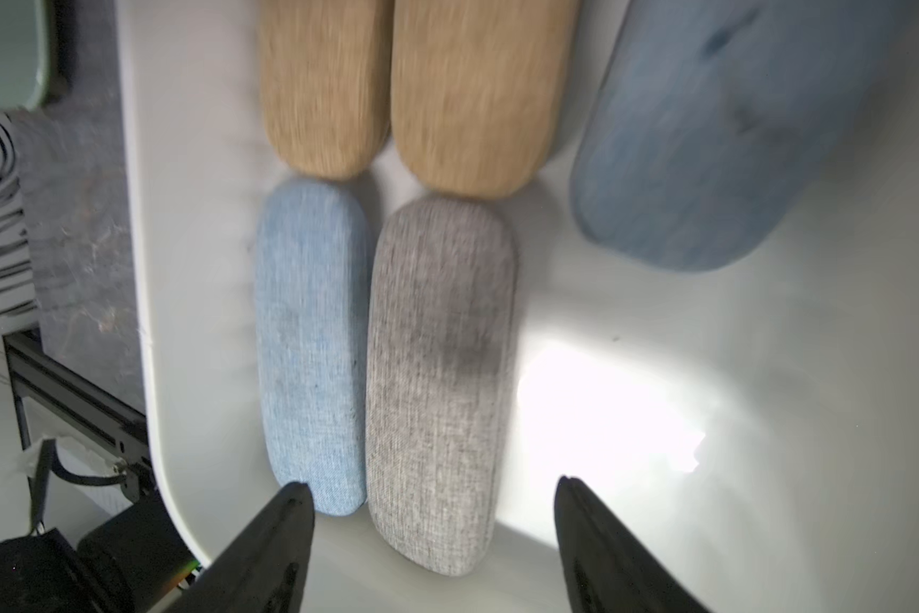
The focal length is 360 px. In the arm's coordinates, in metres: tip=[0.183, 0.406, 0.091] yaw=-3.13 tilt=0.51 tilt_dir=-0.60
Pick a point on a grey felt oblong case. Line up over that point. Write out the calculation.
Grey felt oblong case: pixel (438, 362)
Going straight down, the gripper lands at: (488, 414)
Offset right in the picture ≈ -0.021 m
Offset up in the picture ≈ 0.016 m
Picture right, in the arm's axes = (cos(yaw), sin(yaw)) = (cos(-3.13), sin(-3.13)) = (-1.000, -0.012)
Picture up, in the arm's axes = (-sin(yaw), cos(yaw)) = (0.012, -1.000)
Move = offset right × picture right + offset up × picture up = -0.021 × (-1.000, -0.012) + 0.016 × (0.012, -1.000) = (0.021, -0.016) m
Goal = tip + move = (0.183, 0.406) + (0.021, -0.016) = (0.204, 0.390) m
Distance to move = √(0.021² + (-0.016)²) = 0.026 m
Lined up already (within 0.02 m)? 0.026 ≥ 0.02, so no
